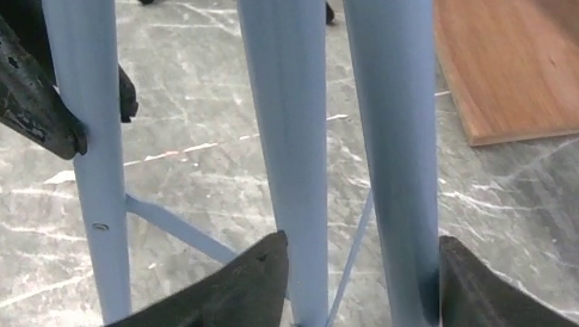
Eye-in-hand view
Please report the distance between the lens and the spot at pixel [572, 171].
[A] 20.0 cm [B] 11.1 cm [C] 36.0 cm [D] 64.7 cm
C

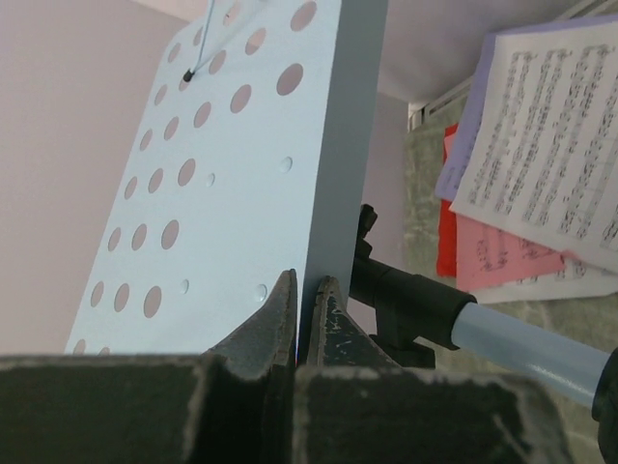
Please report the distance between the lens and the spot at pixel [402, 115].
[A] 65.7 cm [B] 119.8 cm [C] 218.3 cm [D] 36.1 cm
A

